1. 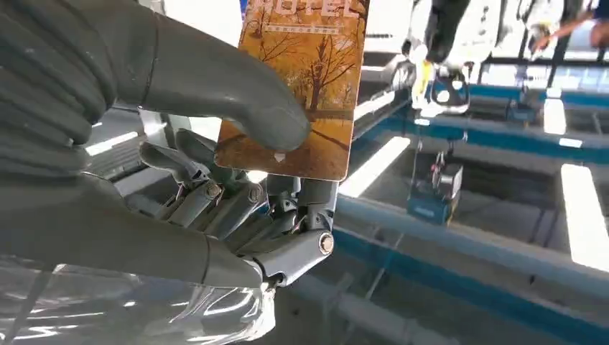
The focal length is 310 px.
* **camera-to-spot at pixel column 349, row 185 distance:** 2.92 m
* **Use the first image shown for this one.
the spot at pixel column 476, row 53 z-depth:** 1.66 m
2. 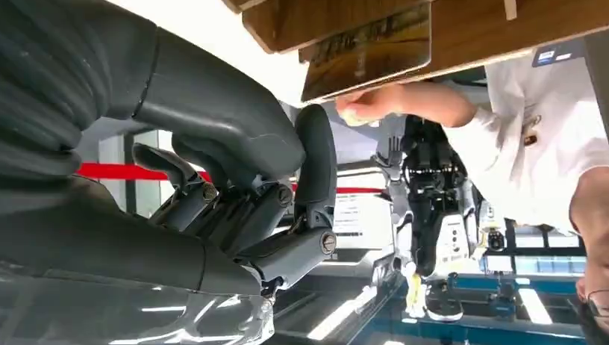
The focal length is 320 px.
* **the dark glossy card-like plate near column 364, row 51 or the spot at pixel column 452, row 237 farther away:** the spot at pixel column 452, row 237
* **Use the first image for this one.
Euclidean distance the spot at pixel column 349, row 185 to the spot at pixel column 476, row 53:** 1.55 m
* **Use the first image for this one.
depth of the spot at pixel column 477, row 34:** 1.59 m
